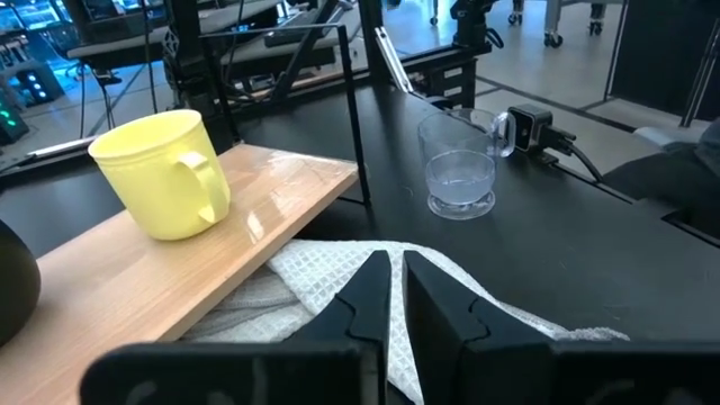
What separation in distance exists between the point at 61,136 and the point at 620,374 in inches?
168.05

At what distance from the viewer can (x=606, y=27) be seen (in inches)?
138.32

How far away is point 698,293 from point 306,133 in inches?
19.72

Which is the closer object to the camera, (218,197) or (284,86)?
(218,197)

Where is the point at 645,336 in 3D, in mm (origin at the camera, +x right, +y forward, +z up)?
(174, 222, -81)

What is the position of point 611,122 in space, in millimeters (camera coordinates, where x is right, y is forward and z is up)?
(1464, 2125, 494)

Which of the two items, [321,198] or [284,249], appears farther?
[321,198]

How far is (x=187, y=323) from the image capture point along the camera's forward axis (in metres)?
0.25

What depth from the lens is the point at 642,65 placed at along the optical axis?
2.01 metres

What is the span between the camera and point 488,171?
1.098ft

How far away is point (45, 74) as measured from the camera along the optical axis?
436.8 centimetres

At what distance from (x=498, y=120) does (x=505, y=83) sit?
2.93 m

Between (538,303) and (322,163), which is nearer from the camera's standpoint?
(538,303)

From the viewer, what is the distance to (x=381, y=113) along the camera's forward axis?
23.99 inches

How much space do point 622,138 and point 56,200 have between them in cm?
236.9

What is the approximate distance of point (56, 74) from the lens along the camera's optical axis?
4481 mm

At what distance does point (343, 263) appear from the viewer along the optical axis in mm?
290
